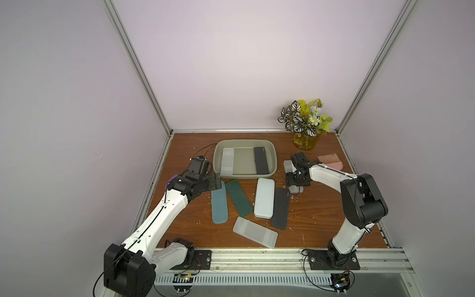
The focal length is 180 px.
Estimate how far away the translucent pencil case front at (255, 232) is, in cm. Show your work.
Edge pixels: (234, 223), (276, 241)
Real size ≈ 20.2 cm
Size in the image = √((276 − 234)² + (241 − 223)²) = 46 px
Depth = focal length × real size / size in the image = 180 × 20.2 / 46 = 79.0 cm
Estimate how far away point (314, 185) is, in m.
0.975
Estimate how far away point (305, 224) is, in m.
0.852
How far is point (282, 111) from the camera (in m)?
1.001
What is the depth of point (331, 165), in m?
1.051
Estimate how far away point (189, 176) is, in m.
0.616
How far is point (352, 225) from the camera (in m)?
0.511
